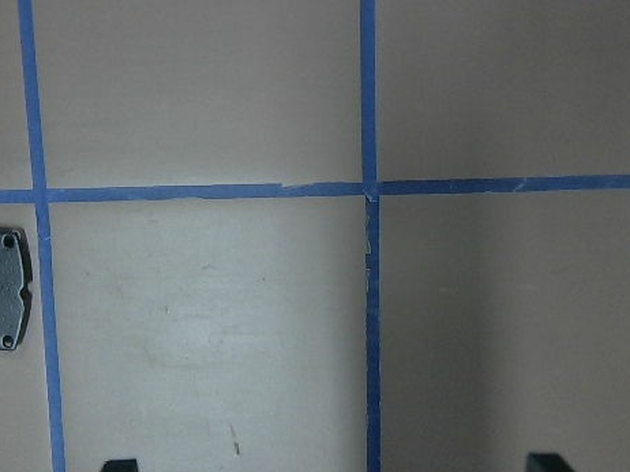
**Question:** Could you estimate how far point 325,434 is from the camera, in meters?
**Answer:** 0.476 m.

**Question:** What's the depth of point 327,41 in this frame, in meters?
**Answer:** 0.433 m.

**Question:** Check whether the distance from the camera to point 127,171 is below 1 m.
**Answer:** Yep.

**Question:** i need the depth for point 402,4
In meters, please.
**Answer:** 0.429 m.

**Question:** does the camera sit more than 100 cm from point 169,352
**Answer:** Nope.

